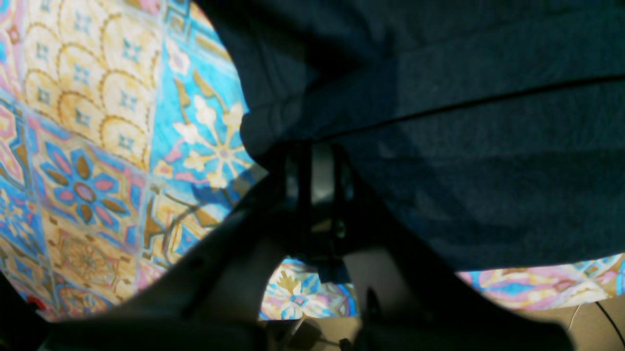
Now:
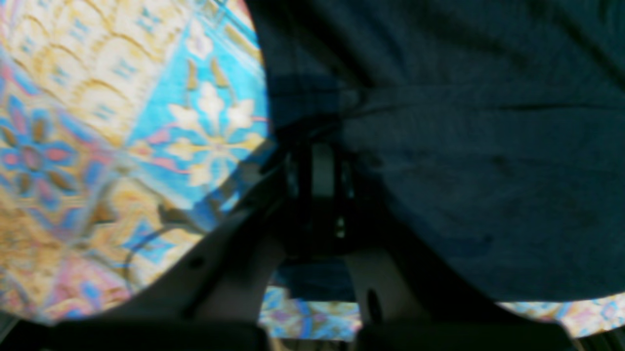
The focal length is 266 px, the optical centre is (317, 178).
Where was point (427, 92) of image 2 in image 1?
[411, 52]
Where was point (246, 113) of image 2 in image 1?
[238, 117]
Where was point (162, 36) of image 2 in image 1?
[147, 62]
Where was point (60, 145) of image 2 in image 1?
[104, 176]
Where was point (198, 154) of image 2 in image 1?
[208, 163]
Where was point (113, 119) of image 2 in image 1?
[134, 147]
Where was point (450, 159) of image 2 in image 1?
[456, 120]
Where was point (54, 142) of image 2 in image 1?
[98, 175]
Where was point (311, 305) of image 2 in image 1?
[348, 287]
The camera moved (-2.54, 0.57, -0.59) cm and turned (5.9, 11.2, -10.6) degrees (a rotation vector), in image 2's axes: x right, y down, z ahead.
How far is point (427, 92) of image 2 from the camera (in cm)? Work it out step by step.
Match in image 1: (411, 52)
Lens distortion: small
With the camera's turn undone = (411, 52) rotated by (-5.9, -11.2, 10.6) degrees = (370, 102)
Parallax in x = 370 - 427 = -57 px
Pixels from centre = 370 - 317 = 53 px
Depth = (focal length * move right - pixels from centre * move ahead) / parallax = (266 * (-2.54) - 53 * (-0.59)) / (-57) = (-675.64 - (-31.27)) / (-57) = -644.37 / (-57) = 11.3 cm
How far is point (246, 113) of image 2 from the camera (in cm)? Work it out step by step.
Match in image 1: (238, 117)
Lens distortion: small
With the camera's turn undone = (238, 117) rotated by (-5.9, -11.2, 10.6) degrees = (191, 123)
Parallax in x = 191 - 246 = -55 px
Pixels from centre = 191 - 317 = -126 px
Depth = (focal length * move right - pixels from centre * move ahead) / parallax = (266 * (-2.54) - (-126) * (-0.59)) / (-55) = (-675.64 - 74.34) / (-55) = -749.98 / (-55) = 13.6 cm
